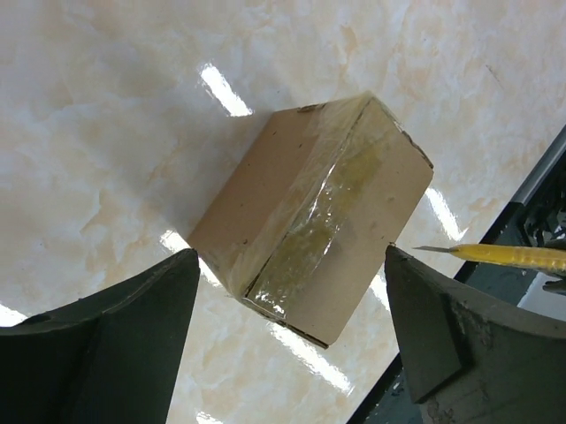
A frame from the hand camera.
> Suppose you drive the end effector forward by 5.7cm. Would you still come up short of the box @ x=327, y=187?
no
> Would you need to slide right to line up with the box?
yes
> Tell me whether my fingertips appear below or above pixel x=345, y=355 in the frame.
above
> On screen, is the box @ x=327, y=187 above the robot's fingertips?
yes
